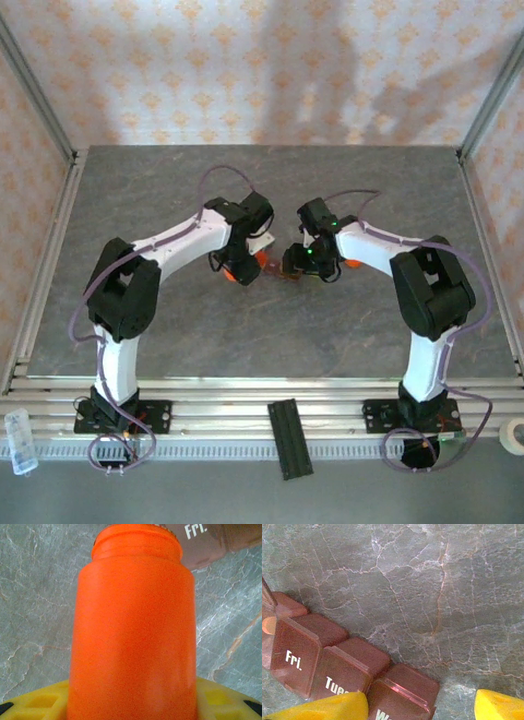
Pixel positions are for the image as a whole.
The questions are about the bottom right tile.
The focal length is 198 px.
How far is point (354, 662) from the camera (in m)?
0.09
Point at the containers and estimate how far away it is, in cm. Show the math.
Position in the image: (346, 674)
Edges: (316, 671), (391, 660)
Span in the image = √((391 − 316)² + (671 − 660)²) = 76 px
Physical span ≈ 3.6 cm
Distance = focal length × physical span / span in the image = 198 × 3.6 / 76 = 9.4 cm
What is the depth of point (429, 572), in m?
0.09
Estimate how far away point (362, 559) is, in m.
0.10
